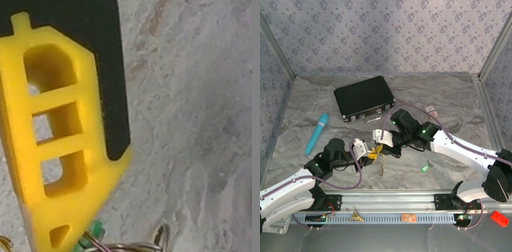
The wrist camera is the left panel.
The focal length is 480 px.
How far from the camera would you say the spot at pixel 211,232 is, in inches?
11.4

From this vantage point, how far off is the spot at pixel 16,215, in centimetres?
26.9

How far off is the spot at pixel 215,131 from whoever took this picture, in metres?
0.312

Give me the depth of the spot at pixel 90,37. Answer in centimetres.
10.0

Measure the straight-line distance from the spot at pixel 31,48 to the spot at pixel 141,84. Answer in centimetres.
21.9

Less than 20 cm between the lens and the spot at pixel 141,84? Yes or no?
No.

